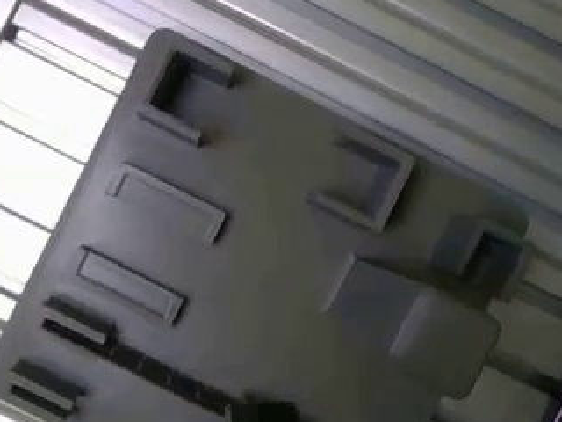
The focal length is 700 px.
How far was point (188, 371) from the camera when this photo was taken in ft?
1.145

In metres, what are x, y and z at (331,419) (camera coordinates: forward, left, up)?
(0.359, -0.025, -0.107)

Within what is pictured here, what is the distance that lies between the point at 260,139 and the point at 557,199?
159 millimetres

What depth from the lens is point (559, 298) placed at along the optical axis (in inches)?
15.01

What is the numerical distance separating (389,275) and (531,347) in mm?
129

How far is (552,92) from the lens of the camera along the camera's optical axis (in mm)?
377

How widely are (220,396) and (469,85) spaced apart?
0.673 ft

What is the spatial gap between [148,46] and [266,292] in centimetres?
13.8

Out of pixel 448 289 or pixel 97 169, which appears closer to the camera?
pixel 97 169

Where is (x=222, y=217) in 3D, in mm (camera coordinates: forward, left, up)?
(339, 29, -3)

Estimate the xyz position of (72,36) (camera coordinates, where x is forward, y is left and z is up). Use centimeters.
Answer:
(34.7, 10.7, 9.0)

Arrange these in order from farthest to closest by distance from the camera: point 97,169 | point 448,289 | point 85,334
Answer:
point 448,289 → point 97,169 → point 85,334

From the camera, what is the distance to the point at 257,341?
353 mm

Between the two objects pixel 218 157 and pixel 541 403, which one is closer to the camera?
pixel 218 157

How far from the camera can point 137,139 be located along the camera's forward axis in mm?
343

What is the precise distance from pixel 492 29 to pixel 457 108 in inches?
1.76

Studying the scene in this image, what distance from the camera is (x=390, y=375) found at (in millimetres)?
364

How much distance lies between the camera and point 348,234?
357mm

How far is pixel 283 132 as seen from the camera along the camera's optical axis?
13.90 inches

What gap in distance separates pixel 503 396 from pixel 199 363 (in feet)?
0.528

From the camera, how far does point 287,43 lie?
362 mm

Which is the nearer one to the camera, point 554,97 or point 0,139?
point 0,139

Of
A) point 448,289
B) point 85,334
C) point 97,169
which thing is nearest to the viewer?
point 85,334
